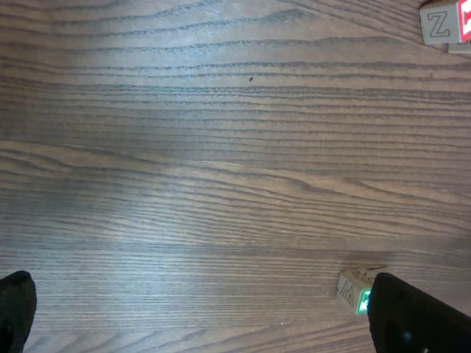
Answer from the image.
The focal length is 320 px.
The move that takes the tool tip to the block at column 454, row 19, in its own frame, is 0.187 meters right, 0.075 meters up and 0.185 meters forward.
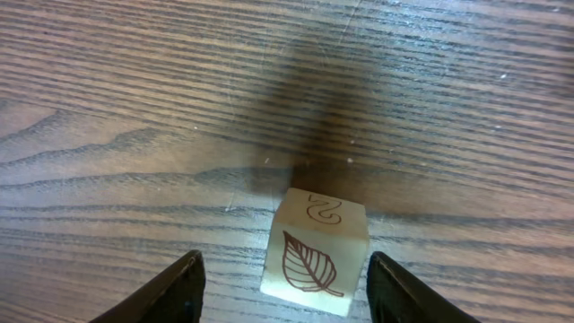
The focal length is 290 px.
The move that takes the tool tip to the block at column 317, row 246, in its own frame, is 0.011 meters right, 0.010 meters up and 0.001 meters back.
